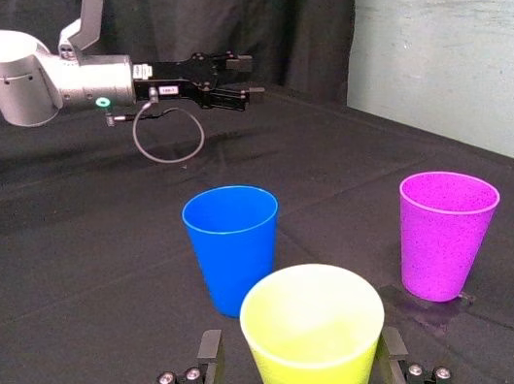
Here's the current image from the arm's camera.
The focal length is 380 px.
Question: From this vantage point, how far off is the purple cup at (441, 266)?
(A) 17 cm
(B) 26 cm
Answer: (B) 26 cm

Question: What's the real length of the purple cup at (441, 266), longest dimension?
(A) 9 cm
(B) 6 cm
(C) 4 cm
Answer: (A) 9 cm

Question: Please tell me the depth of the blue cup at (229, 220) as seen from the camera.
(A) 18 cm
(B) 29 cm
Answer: (B) 29 cm

